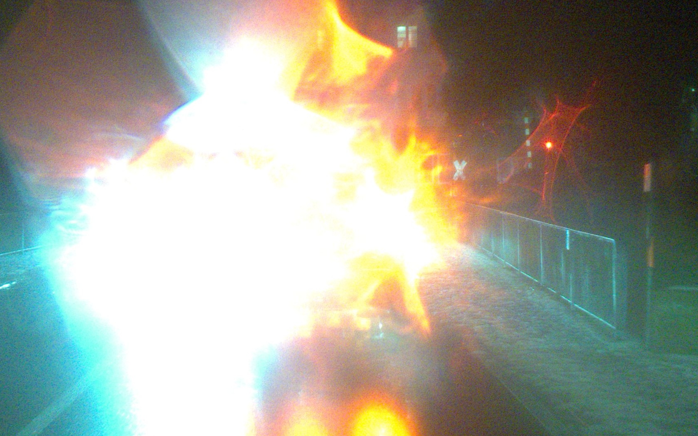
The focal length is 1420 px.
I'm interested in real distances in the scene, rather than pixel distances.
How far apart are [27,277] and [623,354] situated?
1340 cm

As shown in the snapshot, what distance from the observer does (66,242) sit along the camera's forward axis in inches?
1336

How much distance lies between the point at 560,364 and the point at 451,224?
38.4 metres

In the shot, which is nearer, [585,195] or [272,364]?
[272,364]

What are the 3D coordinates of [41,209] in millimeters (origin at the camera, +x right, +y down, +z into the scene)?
(-6900, -186, 31863)

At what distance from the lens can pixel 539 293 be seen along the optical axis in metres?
18.3

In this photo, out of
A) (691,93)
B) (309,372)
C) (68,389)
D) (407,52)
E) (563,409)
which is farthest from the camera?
(407,52)

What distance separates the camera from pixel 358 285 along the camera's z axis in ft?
43.4

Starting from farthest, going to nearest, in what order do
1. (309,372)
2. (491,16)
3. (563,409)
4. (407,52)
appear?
(407,52), (491,16), (309,372), (563,409)

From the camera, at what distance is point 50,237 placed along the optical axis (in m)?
32.6

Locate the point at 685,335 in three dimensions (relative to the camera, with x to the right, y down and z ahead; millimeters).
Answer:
(2847, 993, 12043)

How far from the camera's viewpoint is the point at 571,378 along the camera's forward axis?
10.9 metres

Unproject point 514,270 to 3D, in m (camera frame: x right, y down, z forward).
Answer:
(2.59, 0.82, 22.16)

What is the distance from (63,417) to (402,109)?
2520 inches

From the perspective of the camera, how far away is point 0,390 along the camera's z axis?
10.8 meters

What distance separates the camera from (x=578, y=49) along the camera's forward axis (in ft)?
121

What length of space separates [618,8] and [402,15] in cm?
4164

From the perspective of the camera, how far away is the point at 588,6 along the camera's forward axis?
33907 mm

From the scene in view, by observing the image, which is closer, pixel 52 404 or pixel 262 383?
pixel 52 404

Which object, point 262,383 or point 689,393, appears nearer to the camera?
point 689,393

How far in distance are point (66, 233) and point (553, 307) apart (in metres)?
19.9

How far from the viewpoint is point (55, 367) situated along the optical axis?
11866 millimetres

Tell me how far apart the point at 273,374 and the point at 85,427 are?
14.1ft
